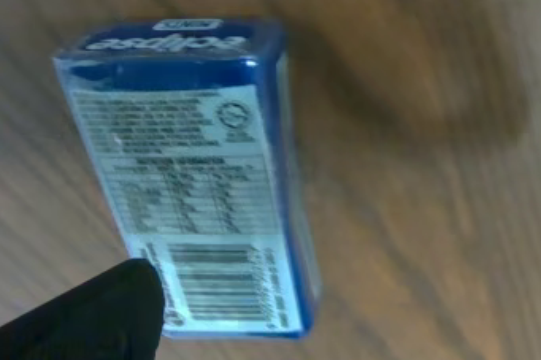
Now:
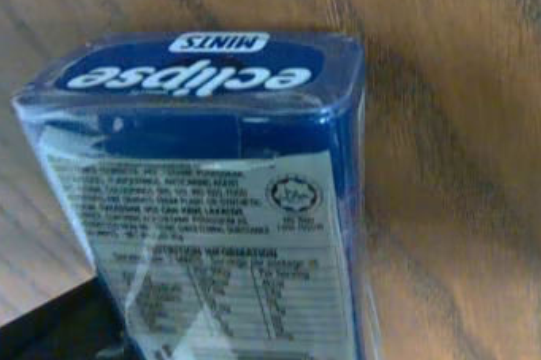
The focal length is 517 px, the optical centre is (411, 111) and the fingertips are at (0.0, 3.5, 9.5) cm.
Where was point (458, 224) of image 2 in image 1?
[375, 156]
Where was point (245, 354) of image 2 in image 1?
[206, 248]
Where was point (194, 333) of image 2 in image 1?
[169, 231]
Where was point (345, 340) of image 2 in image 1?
[276, 232]
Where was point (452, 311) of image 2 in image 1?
[384, 233]
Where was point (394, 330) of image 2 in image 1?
[340, 252]
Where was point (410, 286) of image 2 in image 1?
[347, 213]
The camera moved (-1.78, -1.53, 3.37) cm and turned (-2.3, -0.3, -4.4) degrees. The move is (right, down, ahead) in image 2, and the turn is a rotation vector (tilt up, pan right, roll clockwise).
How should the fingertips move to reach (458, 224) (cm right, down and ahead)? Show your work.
In image 1: (375, 156)
Lens distortion: small
Without the rotation = (375, 156) rotated by (2.3, 0.3, 4.4) degrees = (375, 132)
Shift in y = 132 - 224 = -92 px
Pixels from centre = 132 - 111 = 21 px
Depth = (focal length * move down - pixels from centre * move ahead) / shift = (517 * (-1.53) - 21 * 3.37) / (-92) = (-791.01 - 70.77) / (-92) = -861.78 / (-92) = 9.4 cm
Right of the camera = (x - centre x) * depth / focal length = (458 - 411) * 9.4 / 517 = 0.9 cm
Down from the camera = (y - centre y) * depth / focal length = (224 - 111) * 9.4 / 517 = 2.1 cm
From the fingertips = (right, down, depth) - fingertips = (0.9, 2.1, 9.4) - (0.0, 3.5, 9.5) = (0.9, -1.4, -0.1) cm
Between the fingers? maybe
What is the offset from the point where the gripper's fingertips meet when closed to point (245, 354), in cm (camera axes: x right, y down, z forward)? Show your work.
In image 1: (206, 248)
Lens distortion: small
Without the rotation = (206, 248) rotated by (2.3, 0.3, 4.4) degrees = (202, 210)
Shift in y = 210 - 354 = -144 px
Pixels from centre = 210 - 111 = 99 px
Depth = (focal length * move down - pixels from centre * move ahead) / shift = (517 * (-1.53) - 99 * 3.37) / (-144) = (-791.01 - 333.63) / (-144) = -1124.64 / (-144) = 7.8 cm
Right of the camera = (x - centre x) * depth / focal length = (245 - 411) * 7.8 / 517 = -2.5 cm
Down from the camera = (y - centre y) * depth / focal length = (354 - 111) * 7.8 / 517 = 3.7 cm
From the fingertips = (right, down, depth) - fingertips = (-2.5, 3.7, 7.8) - (0.0, 3.5, 9.5) = (-2.5, 0.2, -1.7) cm
Between the fingers? maybe
